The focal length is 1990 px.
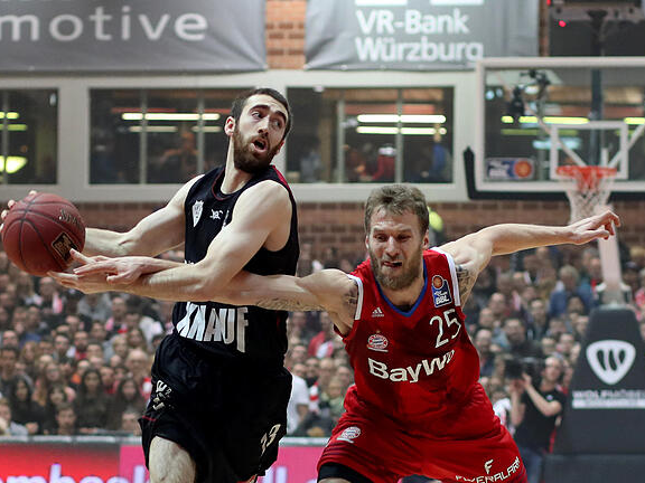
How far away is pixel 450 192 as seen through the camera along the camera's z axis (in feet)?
86.4

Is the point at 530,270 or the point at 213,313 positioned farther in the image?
the point at 530,270

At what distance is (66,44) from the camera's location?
26813 mm

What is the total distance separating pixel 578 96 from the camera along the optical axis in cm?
2009

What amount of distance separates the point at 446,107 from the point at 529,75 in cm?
601

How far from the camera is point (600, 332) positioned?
17286 millimetres

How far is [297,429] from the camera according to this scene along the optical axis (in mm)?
17327

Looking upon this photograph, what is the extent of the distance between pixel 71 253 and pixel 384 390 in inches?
66.7

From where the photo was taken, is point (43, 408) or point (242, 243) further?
point (43, 408)

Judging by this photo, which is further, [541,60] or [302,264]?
[302,264]

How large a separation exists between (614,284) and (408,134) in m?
9.02

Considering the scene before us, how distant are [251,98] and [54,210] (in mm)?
1068

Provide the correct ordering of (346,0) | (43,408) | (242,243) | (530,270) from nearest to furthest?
(242,243), (43,408), (530,270), (346,0)

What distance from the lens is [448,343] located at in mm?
8368

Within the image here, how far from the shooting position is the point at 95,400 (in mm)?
18082

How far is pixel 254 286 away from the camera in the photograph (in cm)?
777

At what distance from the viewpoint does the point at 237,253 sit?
7582 mm

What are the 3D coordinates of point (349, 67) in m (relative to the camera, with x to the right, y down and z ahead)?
(0.37, -2.32, 26.43)

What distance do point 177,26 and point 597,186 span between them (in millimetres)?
8834

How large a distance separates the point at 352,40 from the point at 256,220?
61.6ft

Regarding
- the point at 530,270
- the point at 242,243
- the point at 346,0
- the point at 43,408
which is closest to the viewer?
the point at 242,243

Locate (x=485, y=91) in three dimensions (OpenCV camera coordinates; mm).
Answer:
(1678, -1552, 20479)

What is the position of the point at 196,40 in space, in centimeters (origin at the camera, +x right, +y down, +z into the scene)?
(-169, -270, 2660)
